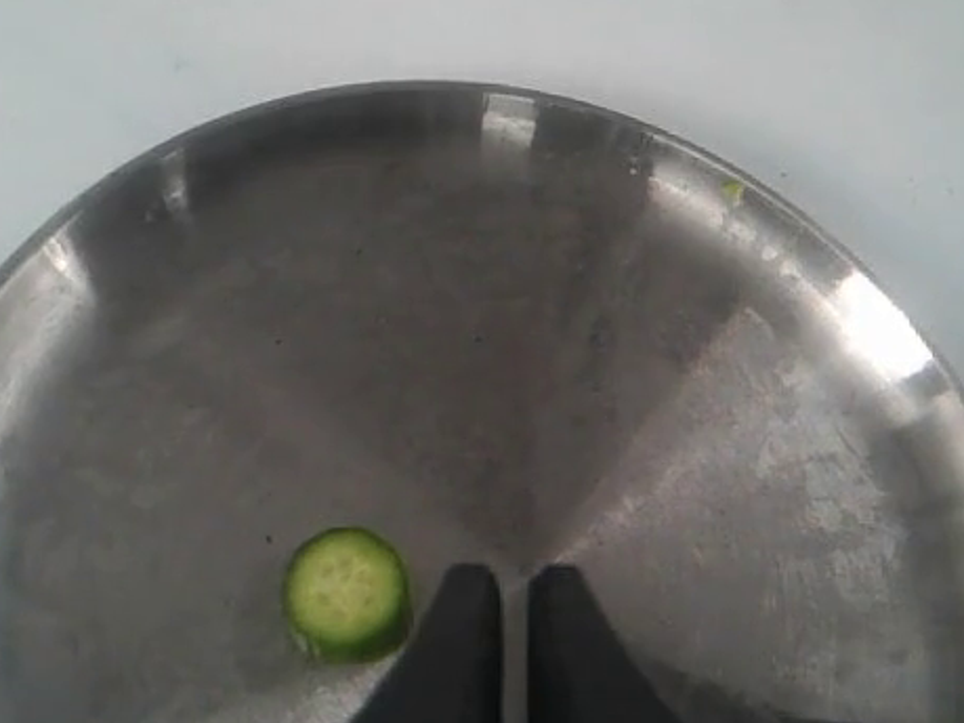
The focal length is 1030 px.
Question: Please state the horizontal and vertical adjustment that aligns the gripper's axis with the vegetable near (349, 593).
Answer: left 3.4cm, then down 4.8cm

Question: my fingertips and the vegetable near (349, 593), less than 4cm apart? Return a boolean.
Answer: false

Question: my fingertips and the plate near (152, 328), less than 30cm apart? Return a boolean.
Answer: true

